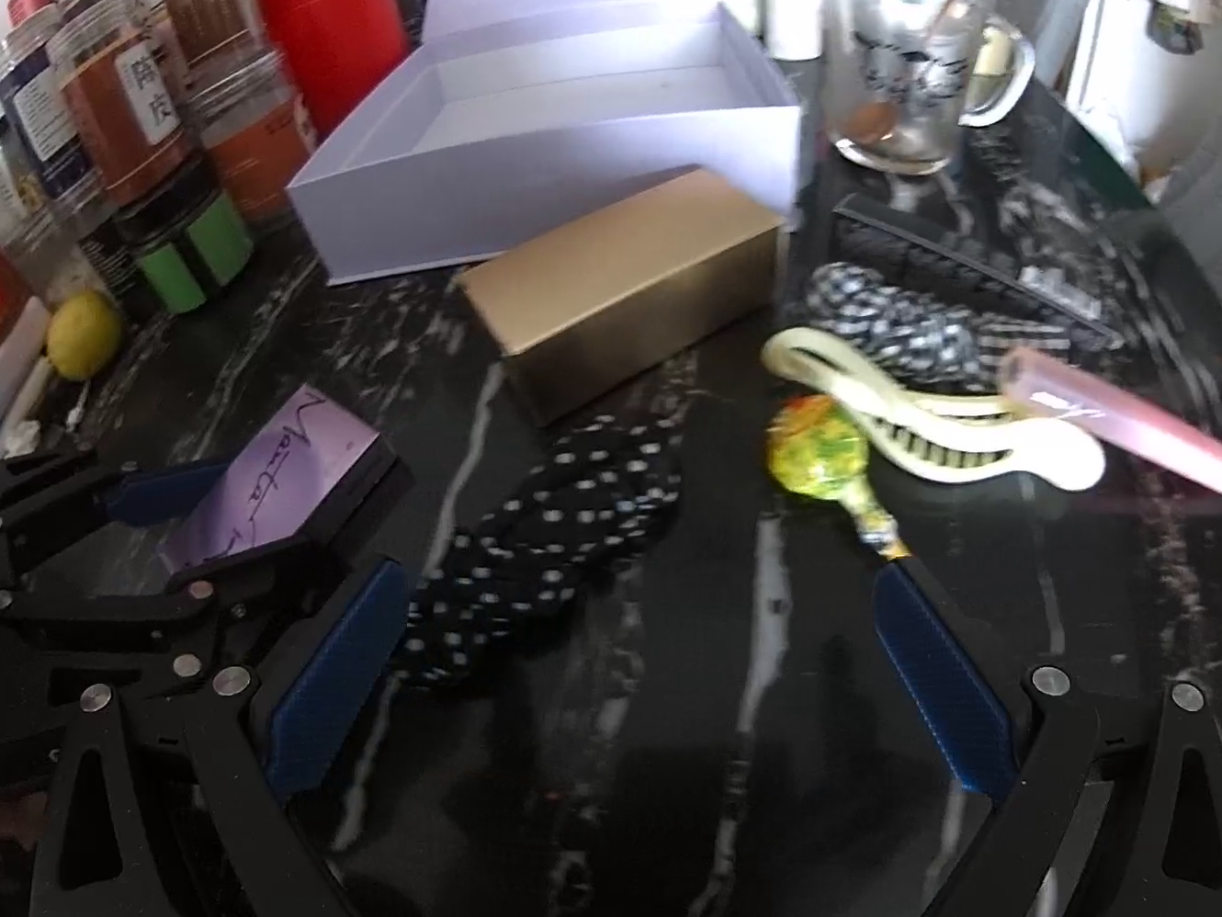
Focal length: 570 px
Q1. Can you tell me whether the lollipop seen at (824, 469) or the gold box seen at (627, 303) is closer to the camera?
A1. lollipop

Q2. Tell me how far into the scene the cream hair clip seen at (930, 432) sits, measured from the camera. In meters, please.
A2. 0.140

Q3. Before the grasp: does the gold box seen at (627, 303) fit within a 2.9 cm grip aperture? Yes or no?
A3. no

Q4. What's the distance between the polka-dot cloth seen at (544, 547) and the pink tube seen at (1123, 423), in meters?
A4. 0.175

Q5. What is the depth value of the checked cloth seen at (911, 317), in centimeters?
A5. 15.7

